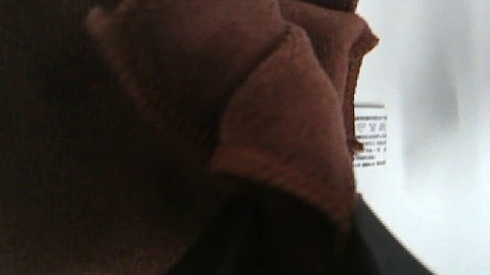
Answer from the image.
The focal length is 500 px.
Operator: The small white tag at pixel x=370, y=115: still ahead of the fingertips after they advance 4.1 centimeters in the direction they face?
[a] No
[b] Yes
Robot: [b]
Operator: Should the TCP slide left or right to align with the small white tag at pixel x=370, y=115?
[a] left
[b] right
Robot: [b]
